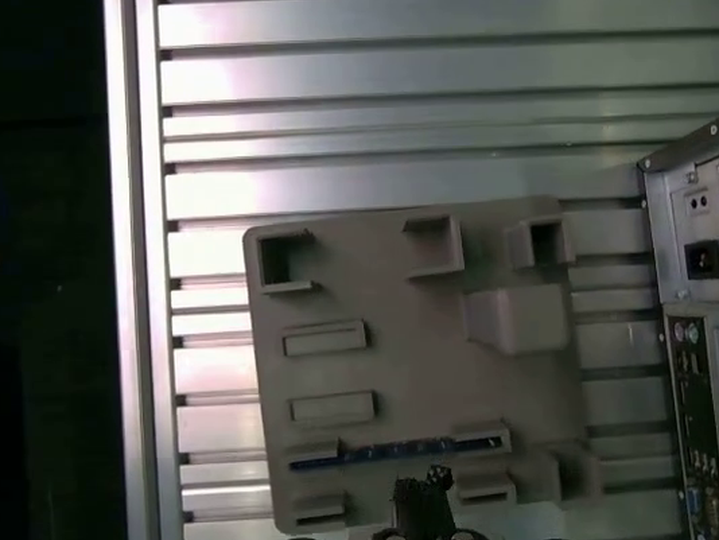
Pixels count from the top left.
The grey holder at (415,353): less than 52 cm from camera? Reply YES or NO.
YES.
What depth would a depth sensor at the camera report for the spot at (85,519)? (in centimetres)
115.7 cm.
Where along the depth axis is the desk at (360,98), counting from the camera? (in centimetres)
37.6 cm.
